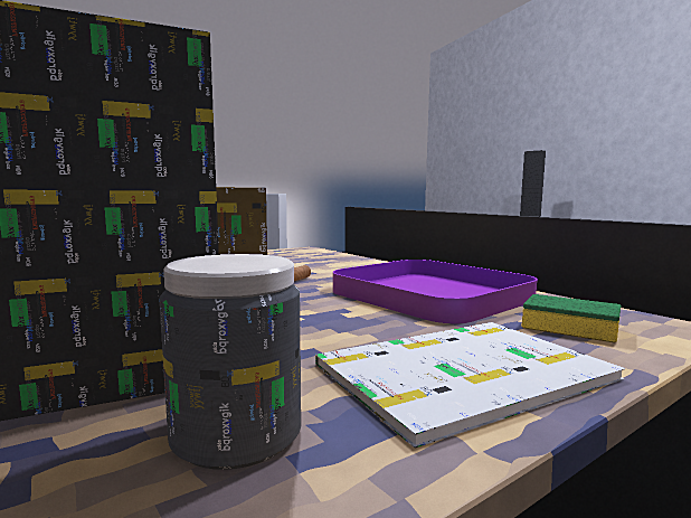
[INFO] camera range to the jar at (230,358): 25 cm
[INFO] the sponge at (571,317)–the tray at (435,284) distance: 30 cm
[INFO] greater camera distance (the sponge at (571,317), the tray at (435,284)): the tray
[INFO] the book at (462,378) distance to camera: 37 cm
